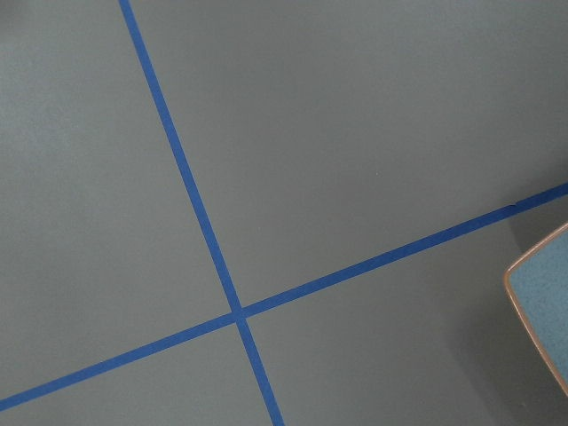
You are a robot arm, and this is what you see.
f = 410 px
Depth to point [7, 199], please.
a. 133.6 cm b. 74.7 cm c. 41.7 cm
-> c
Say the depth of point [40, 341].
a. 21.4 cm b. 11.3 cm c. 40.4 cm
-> c
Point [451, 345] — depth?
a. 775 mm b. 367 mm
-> b
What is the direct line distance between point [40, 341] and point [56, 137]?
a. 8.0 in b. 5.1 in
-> a
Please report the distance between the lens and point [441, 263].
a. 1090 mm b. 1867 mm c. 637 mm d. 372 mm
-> d
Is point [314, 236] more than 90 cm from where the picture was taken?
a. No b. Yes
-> a
